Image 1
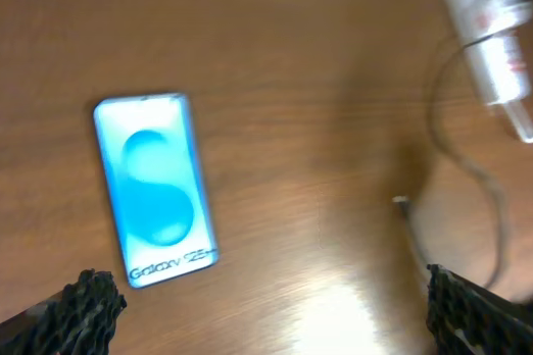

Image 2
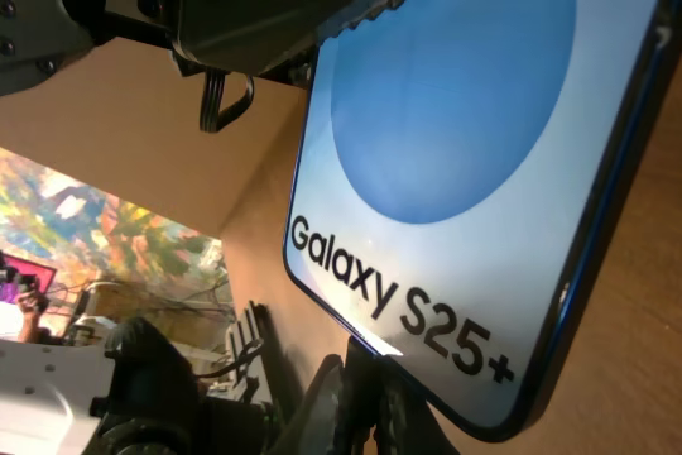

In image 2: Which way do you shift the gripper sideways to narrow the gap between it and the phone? right
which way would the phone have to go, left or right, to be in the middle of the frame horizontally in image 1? right
